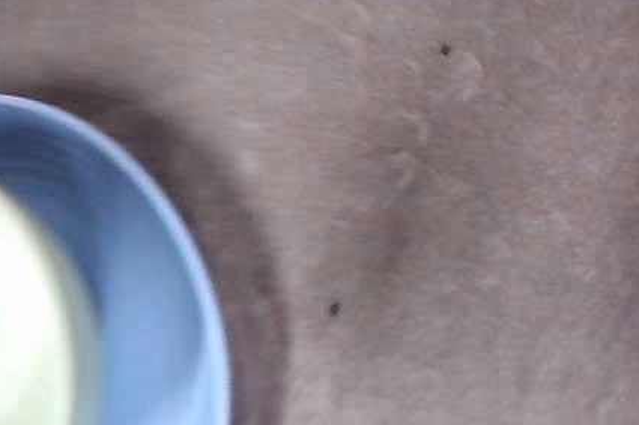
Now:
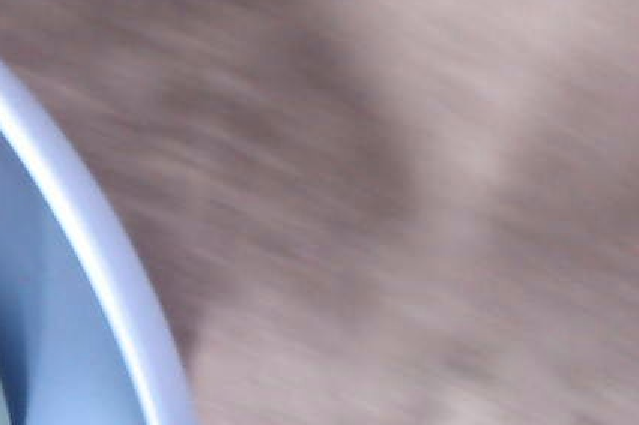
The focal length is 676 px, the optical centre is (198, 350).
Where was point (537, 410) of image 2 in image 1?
[295, 303]
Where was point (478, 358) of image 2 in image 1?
[259, 278]
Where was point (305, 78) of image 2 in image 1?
[144, 137]
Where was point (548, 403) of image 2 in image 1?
[300, 297]
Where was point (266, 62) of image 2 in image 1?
[123, 131]
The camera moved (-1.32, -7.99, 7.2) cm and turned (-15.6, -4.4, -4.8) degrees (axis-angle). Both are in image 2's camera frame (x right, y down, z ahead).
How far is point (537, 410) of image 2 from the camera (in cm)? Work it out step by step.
Same point in image 1: (295, 303)
Lens distortion: small
Without the rotation = (295, 303) rotated by (15.6, 4.4, 4.8) degrees = (368, 119)
Shift in y = 119 - 410 = -291 px
Pixels from centre = 119 - 350 = -231 px
Depth = (focal length * move down - pixels from centre * move ahead) / shift = (676 * (-7.99) - (-231) * 7.2) / (-291) = (-5401.24 - (-1663.2)) / (-291) = -3738.04 / (-291) = 12.8 cm
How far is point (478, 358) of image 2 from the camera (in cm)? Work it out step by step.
Same point in image 1: (259, 278)
Lens distortion: small
Without the rotation = (259, 278) rotated by (15.6, 4.4, 4.8) degrees = (333, 88)
Shift in y = 88 - 358 = -270 px
Pixels from centre = 88 - 350 = -262 px
Depth = (focal length * move down - pixels from centre * move ahead) / shift = (676 * (-7.99) - (-262) * 7.2) / (-270) = (-5401.24 - (-1886.4)) / (-270) = -3514.84 / (-270) = 13.0 cm
